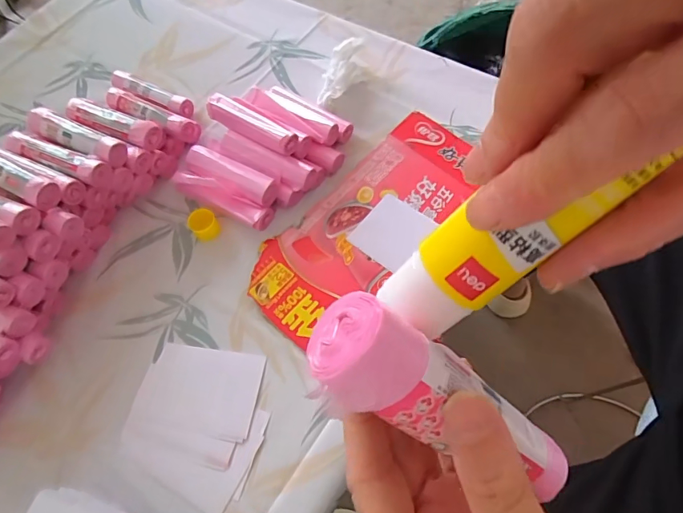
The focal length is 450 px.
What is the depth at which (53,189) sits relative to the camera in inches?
17.09

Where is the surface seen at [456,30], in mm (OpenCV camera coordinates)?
(179, -351, 703)

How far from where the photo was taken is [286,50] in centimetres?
64.5

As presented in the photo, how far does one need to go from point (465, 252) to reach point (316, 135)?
1.399ft

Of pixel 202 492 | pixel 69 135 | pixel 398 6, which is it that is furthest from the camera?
pixel 398 6

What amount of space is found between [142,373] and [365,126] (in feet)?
1.284

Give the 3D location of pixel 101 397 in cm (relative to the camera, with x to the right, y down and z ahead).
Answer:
(-24.0, 14.1, 45.2)

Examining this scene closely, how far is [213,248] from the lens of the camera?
1.714ft

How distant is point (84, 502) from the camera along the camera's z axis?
14.82 inches

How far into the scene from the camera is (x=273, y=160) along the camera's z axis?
0.511 m

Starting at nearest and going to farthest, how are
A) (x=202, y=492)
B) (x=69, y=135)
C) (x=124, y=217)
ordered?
1. (x=202, y=492)
2. (x=69, y=135)
3. (x=124, y=217)

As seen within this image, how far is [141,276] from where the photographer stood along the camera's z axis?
50.5 cm

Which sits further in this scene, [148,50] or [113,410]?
[148,50]

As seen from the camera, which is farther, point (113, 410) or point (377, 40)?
point (377, 40)

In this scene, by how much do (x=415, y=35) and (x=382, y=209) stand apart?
3.304ft

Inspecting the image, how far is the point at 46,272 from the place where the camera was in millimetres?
441

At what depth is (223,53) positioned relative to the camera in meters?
0.651

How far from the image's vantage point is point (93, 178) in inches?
18.23

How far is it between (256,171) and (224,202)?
50 mm

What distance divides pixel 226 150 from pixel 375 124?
0.634 ft

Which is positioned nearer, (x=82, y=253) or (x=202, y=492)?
(x=202, y=492)

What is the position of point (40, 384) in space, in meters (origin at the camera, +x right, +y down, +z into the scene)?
(-0.305, 0.129, 0.458)

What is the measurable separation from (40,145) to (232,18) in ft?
1.144
